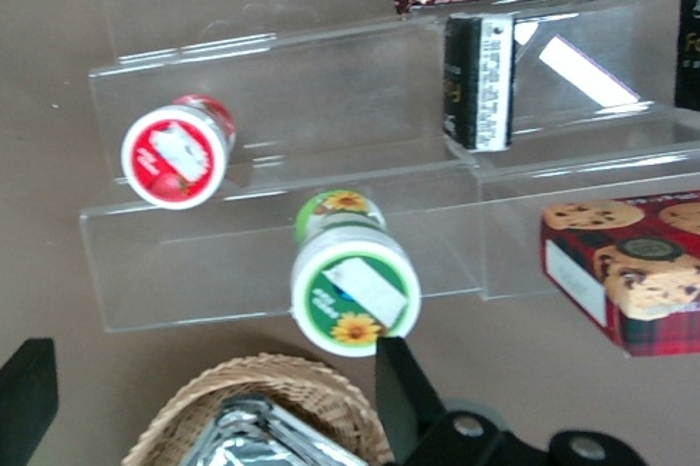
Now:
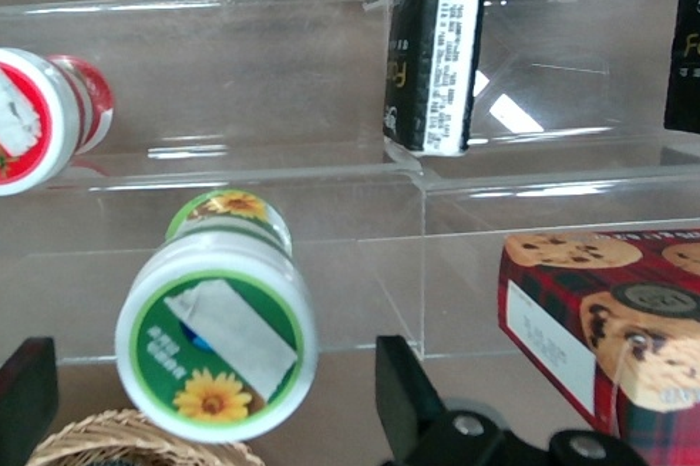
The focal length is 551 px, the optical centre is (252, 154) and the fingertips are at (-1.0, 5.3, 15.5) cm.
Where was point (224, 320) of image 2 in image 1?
[361, 282]
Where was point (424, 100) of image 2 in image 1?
[475, 112]
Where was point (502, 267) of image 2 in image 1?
[542, 231]
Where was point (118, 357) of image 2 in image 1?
[295, 308]
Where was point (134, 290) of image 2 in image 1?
[301, 267]
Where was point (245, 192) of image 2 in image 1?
[349, 191]
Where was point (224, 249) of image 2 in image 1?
[355, 238]
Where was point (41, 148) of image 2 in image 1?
[209, 174]
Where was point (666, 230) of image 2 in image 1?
[668, 193]
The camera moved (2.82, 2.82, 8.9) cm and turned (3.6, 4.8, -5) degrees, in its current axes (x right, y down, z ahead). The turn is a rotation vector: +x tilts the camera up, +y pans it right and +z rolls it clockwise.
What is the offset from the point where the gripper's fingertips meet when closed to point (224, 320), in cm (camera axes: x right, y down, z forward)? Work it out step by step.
Match in image 1: (361, 282)
Lens distortion: small
Corrected for the turn = (361, 282) rotated by (-3.6, -4.8, 5) degrees = (302, 324)
Shift in x = 302 - 224 = 78 px
Pixels from centre = 302 - 252 = 50 px
Depth = (focal length · move right - pixels from centre · move ahead) / shift = (551 · 2.82 - 50 · 8.9) / 78 = (1553.82 - 445) / 78 = 1108.82 / 78 = 14.2 cm
Right of the camera = (x - centre x) · depth / focal length = (224 - 252) · 14.2 / 551 = -0.7 cm
Down from the camera = (y - centre y) · depth / focal length = (320 - 154) · 14.2 / 551 = 4.3 cm
From the fingertips = (right, down, depth) - fingertips = (-0.7, 4.3, 14.2) - (-1.0, 5.3, 15.5) = (0.3, -1.0, -1.3) cm
Is that point where the fingertips would close? maybe
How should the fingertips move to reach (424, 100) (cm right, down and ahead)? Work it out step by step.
Match in image 1: (475, 112)
Lens distortion: small
Corrected for the turn = (475, 112) rotated by (-3.6, -4.8, 5) degrees = (424, 164)
Shift in y = 164 - 100 = 64 px
Pixels from centre = 164 - 154 = 10 px
Depth = (focal length · move down - pixels from centre · move ahead) / shift = (551 · 2.82 - 10 · 8.9) / 64 = (1553.82 - 89) / 64 = 1464.82 / 64 = 22.9 cm
Right of the camera = (x - centre x) · depth / focal length = (424 - 252) · 22.9 / 551 = 7.1 cm
Down from the camera = (y - centre y) · depth / focal length = (100 - 154) · 22.9 / 551 = -2.2 cm
From the fingertips = (right, down, depth) - fingertips = (7.1, -2.2, 22.9) - (-1.0, 5.3, 15.5) = (8.1, -7.5, 7.4) cm
Is that point where the fingertips would close? no
